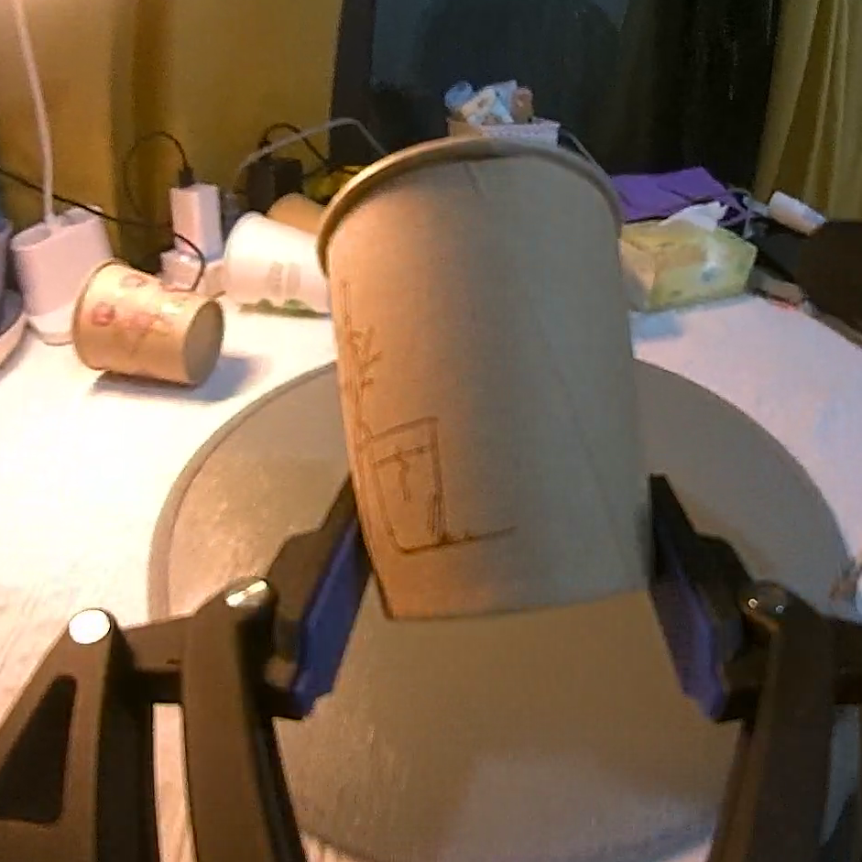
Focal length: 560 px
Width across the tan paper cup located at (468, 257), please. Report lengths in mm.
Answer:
Approximately 54 mm.
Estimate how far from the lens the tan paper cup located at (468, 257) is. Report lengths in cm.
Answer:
Approximately 9.7 cm.
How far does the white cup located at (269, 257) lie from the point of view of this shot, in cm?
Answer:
Approximately 36.9 cm.
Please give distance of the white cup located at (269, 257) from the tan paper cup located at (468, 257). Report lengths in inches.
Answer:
Approximately 12.6 in.
